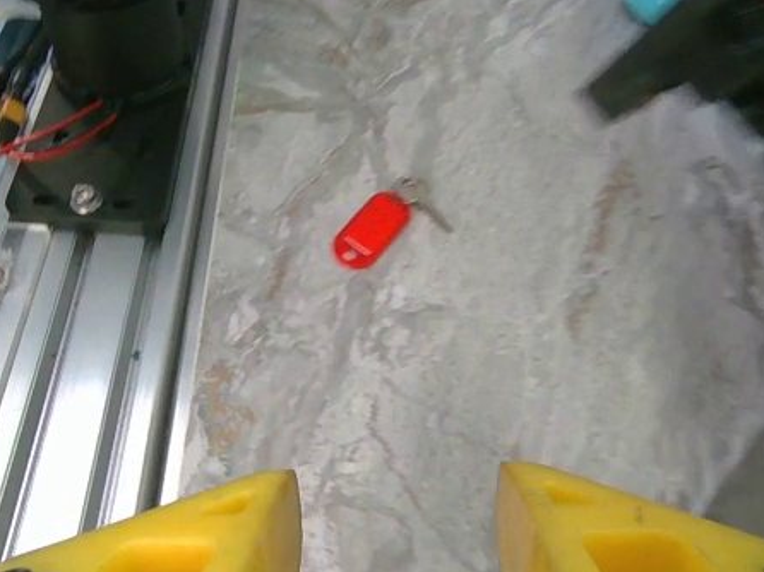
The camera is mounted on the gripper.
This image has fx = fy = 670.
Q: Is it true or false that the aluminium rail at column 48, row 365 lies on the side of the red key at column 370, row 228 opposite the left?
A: False.
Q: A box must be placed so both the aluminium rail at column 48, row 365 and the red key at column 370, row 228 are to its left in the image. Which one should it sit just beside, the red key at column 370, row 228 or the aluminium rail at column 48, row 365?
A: The red key.
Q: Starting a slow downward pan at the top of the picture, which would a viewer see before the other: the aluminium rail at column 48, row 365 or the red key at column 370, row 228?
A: The red key.
